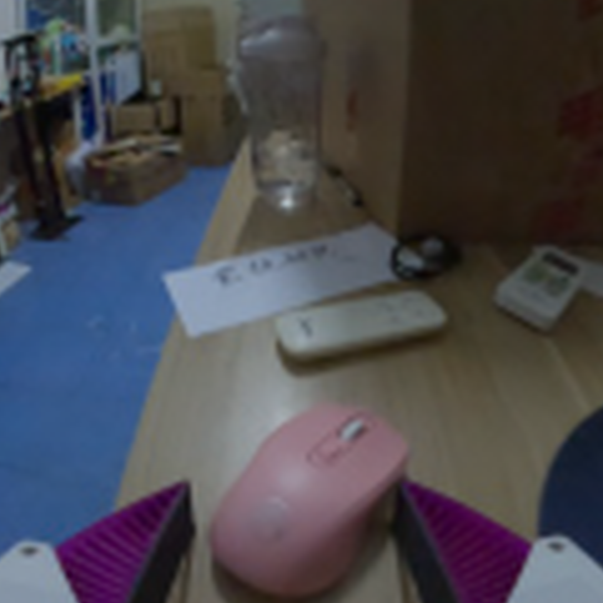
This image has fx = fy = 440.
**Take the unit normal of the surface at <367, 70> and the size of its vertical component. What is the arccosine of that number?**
89 deg.

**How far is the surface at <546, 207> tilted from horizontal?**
89 deg.

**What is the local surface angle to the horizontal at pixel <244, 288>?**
1 deg.

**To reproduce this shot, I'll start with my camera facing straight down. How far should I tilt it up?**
55 deg.

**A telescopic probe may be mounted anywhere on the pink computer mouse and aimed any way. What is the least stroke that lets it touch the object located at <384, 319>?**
8.1 centimetres.

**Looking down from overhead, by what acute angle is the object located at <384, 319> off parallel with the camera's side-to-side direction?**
17 deg.

